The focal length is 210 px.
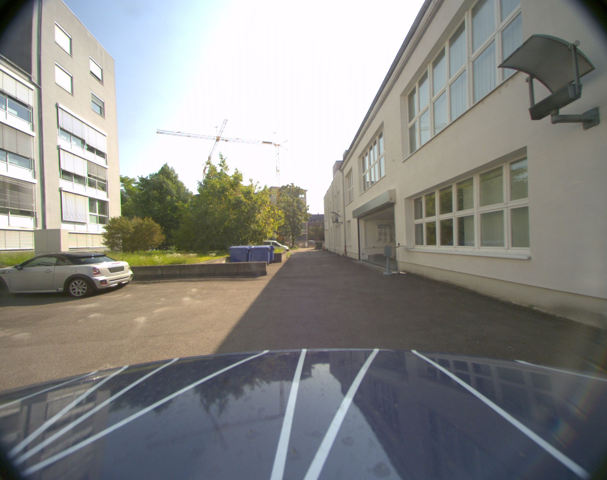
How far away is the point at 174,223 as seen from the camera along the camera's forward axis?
100ft

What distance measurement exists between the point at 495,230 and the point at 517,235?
56 cm

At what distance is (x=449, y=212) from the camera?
9.64 m

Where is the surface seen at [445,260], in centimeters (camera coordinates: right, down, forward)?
(420, 54, 637)

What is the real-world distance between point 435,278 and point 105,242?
2280cm

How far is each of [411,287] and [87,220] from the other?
2429 centimetres

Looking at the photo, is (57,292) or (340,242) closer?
(57,292)

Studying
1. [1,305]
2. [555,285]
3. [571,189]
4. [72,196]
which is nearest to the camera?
[571,189]

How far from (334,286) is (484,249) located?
168 inches

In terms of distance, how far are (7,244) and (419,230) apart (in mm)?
22236

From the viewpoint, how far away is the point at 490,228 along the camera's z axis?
18.2 ft

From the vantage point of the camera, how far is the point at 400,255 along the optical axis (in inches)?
368

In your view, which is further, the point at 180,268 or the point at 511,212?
the point at 180,268

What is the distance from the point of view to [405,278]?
8278 millimetres

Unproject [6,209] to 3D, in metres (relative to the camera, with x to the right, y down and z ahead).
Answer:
(-17.39, -1.93, 12.41)

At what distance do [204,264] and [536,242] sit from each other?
36.4ft

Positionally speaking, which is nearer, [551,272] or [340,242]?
[551,272]

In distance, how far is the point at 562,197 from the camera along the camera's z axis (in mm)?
3484

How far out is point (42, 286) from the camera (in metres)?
6.35

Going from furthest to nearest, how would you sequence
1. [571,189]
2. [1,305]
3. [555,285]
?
[1,305] → [555,285] → [571,189]

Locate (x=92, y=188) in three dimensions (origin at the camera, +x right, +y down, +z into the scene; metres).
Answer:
(-18.84, -4.82, 18.95)

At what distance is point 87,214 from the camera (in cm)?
1764

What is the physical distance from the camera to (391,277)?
8.37 m
